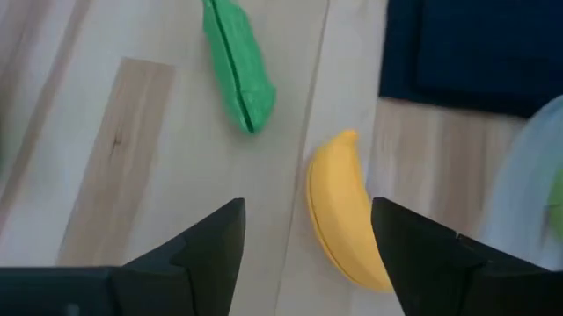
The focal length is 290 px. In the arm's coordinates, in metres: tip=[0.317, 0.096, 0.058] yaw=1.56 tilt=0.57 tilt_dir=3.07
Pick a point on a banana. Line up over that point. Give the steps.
Banana: at (339, 203)
Going straight down, the gripper lands at: (294, 213)
Offset right in the picture ~ 0.021 m
Offset up in the picture ~ 0.005 m
Picture right, in the arm's axes = (cos(yaw), sin(yaw)) = (cos(1.56), sin(1.56)) = (0.011, 1.000)
Picture up, in the arm's axes = (-sin(yaw), cos(yaw)) = (-1.000, 0.011)
Move = offset right * picture right + offset up * picture up = 0.021 * (0.011, 1.000) + 0.005 * (-1.000, 0.011) = (-0.005, 0.021) m
New position = tip + move = (0.317, 0.096) + (-0.005, 0.021) = (0.312, 0.117) m
Length of the move = sqrt((-0.005)**2 + 0.021**2) = 0.022 m
Lined up before the move (within 0.02 m)? 0.022 >= 0.02, so no
